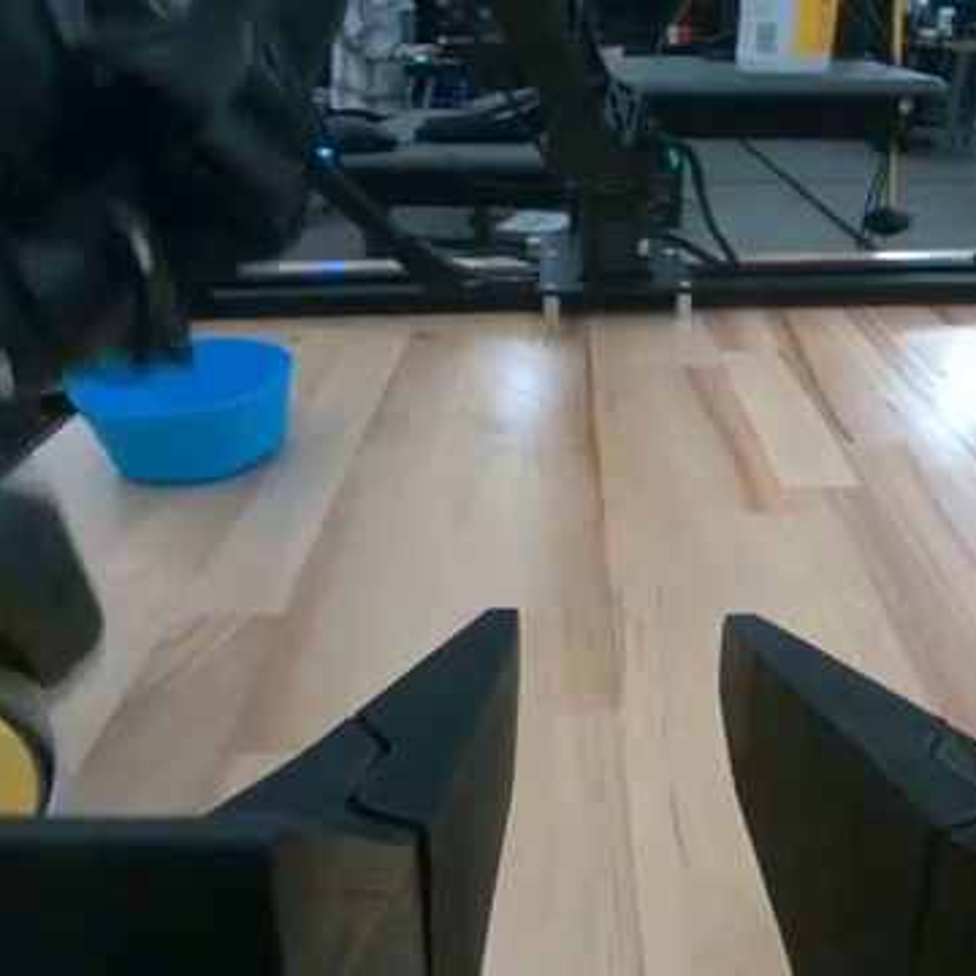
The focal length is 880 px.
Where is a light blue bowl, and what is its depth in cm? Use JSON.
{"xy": [185, 418], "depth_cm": 45.6}
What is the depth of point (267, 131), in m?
0.266
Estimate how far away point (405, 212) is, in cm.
112.4
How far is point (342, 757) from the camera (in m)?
0.066
